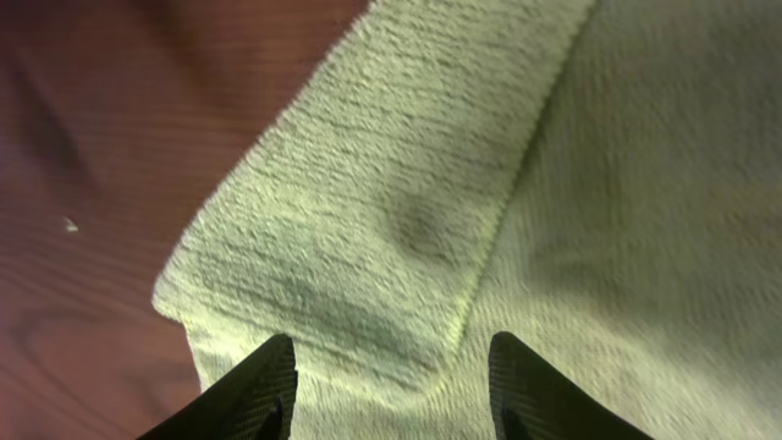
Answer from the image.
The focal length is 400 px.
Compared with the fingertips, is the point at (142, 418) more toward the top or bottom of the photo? Bottom.
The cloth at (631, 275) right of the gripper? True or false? True.
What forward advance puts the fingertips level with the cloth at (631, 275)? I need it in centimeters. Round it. Approx. 2 centimeters.
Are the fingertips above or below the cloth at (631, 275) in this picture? Below.
